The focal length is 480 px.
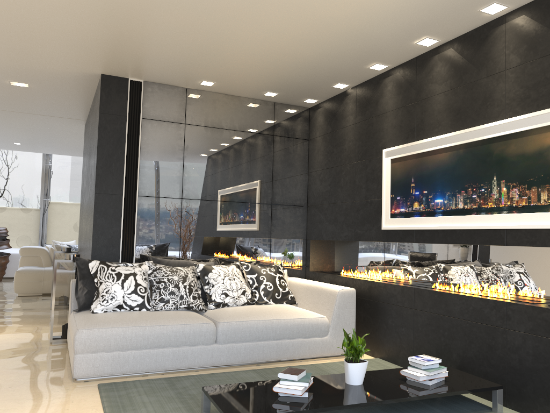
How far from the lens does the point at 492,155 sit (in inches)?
142

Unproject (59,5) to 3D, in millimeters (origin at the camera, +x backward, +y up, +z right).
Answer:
(-3658, 1545, -1652)

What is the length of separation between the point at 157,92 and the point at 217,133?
82cm

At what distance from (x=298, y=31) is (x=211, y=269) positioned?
2.48 metres

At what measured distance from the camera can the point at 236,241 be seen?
5774 mm

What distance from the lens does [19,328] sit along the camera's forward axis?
5.68 metres

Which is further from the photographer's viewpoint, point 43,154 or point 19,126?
point 43,154

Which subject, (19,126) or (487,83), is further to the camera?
(19,126)

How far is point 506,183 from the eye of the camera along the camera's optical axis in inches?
137

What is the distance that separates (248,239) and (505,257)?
2943 millimetres

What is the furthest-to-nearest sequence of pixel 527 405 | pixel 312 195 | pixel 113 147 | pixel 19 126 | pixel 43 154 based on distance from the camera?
pixel 43 154
pixel 19 126
pixel 312 195
pixel 113 147
pixel 527 405

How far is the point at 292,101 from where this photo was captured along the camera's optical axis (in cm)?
604

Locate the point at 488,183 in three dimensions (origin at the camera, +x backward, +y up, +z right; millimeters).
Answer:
(-3632, 174, 1628)

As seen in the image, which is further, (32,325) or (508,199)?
(32,325)

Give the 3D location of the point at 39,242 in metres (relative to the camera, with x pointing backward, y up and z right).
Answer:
(-12.11, -0.91, -5.99)

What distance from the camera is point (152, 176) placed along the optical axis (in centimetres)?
539

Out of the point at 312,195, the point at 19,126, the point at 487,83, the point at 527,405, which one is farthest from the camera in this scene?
the point at 19,126

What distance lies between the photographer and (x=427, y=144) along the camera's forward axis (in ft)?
13.9

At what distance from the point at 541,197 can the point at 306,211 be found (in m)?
3.29

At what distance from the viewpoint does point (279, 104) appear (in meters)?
6.11

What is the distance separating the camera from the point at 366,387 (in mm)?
3177

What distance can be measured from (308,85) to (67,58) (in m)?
2.53

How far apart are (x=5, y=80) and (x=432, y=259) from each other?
5160 mm
